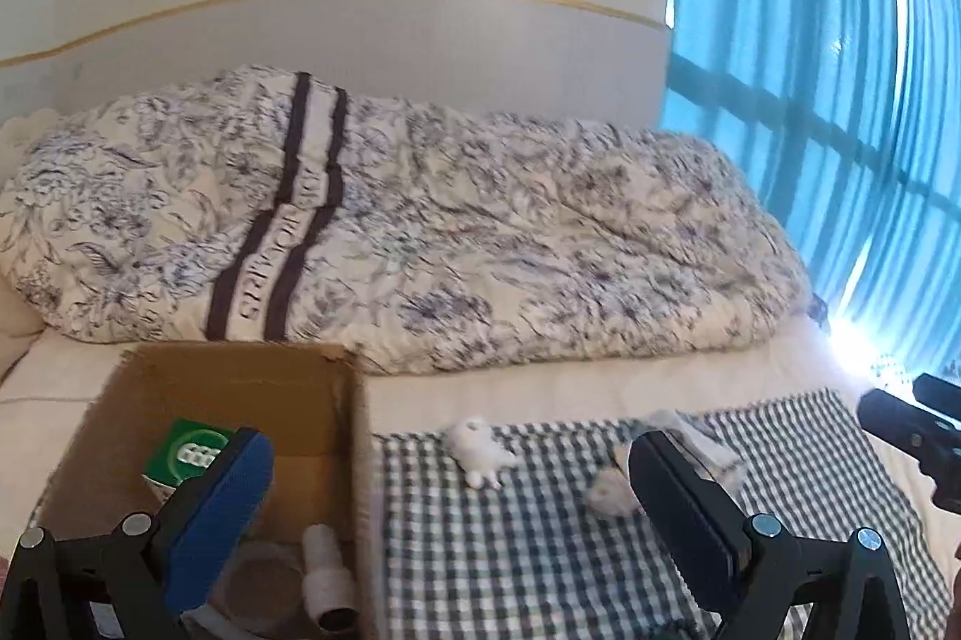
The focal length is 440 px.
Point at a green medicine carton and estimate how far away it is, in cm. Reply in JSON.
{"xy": [190, 447], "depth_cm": 31.6}
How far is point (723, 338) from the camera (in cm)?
56.9
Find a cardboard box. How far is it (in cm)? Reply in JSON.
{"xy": [300, 393], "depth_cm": 37.0}
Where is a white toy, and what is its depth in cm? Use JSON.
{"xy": [472, 444], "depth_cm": 41.2}
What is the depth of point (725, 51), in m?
1.094
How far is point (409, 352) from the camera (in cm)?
53.0
